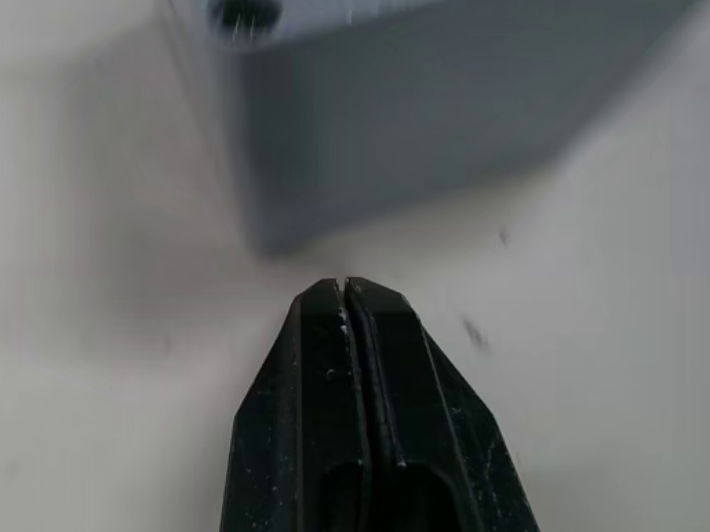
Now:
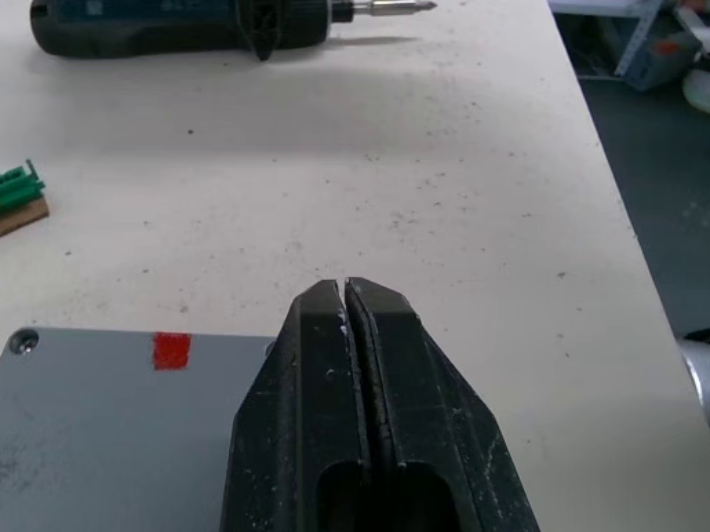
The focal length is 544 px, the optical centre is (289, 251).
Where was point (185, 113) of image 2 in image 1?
out of view
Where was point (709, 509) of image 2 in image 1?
out of view
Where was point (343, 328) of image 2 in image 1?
on the gripper
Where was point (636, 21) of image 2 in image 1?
out of view
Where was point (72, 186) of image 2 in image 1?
out of view
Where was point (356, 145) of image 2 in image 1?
out of view
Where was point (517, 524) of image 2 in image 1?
on the gripper
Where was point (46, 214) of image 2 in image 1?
out of view
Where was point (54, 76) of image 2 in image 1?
out of view
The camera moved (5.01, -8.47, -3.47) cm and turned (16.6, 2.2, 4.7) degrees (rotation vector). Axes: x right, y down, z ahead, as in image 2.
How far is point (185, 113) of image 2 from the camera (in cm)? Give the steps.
In image 1: out of view, so can't triangulate
Estimated depth ≈ 29.0 cm
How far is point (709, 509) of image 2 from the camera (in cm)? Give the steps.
In image 1: out of view, so can't triangulate
Estimated depth ≈ 16.3 cm
